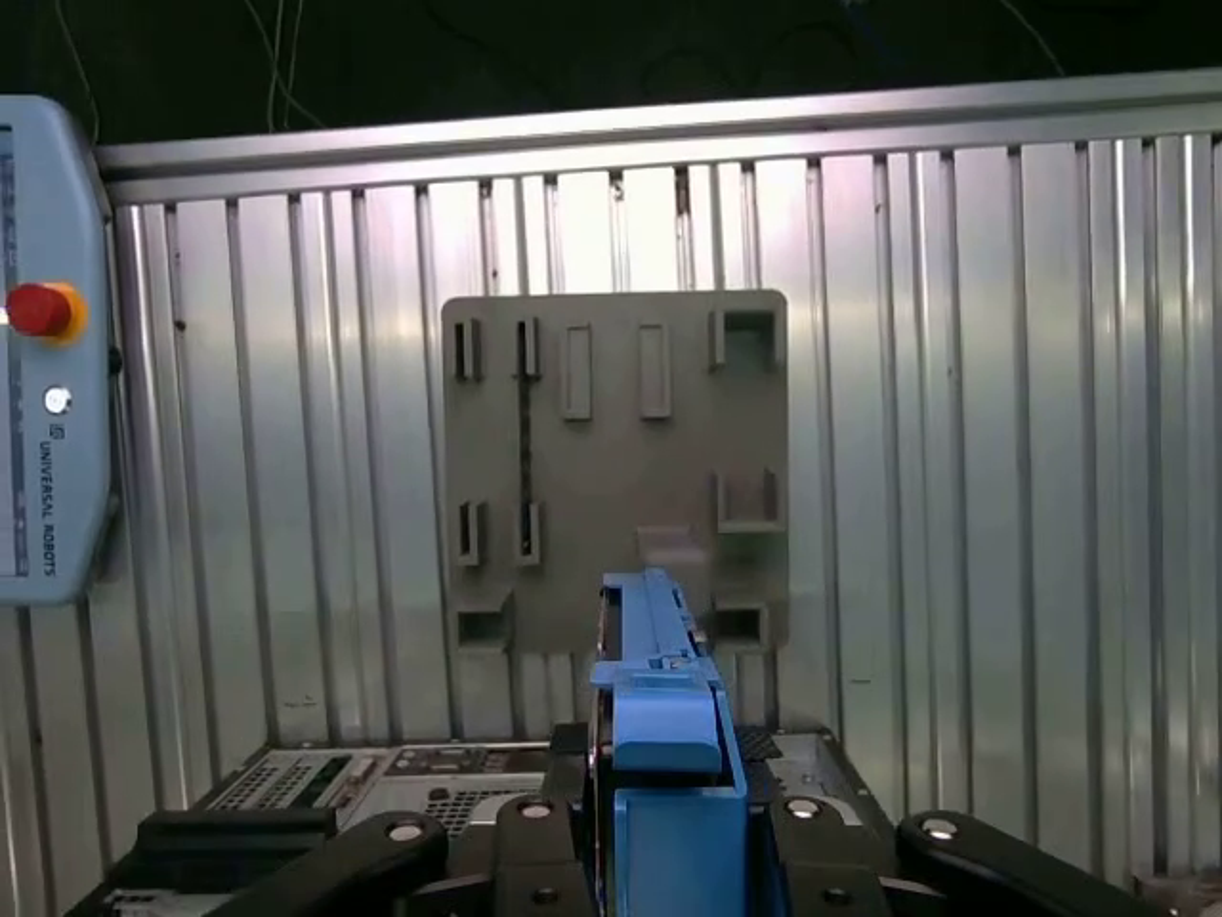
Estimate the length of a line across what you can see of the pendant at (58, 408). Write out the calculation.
Physical size ~ 29.0 cm
Endpoints: (58, 104), (58, 604)
Size in pixels = 604 - 104 = 500 px
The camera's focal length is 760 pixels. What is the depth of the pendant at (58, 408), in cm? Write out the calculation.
Depth = focal length * physical size / size in pixels = 760 * 29.0 / 500 = 44.1 cm
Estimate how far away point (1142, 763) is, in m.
0.46
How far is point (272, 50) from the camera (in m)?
1.27
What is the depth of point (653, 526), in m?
0.46
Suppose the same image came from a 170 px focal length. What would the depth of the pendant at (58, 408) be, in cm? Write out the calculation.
Depth = focal length * physical size / size in pixels = 170 * 29.0 / 500 = 9.9 cm
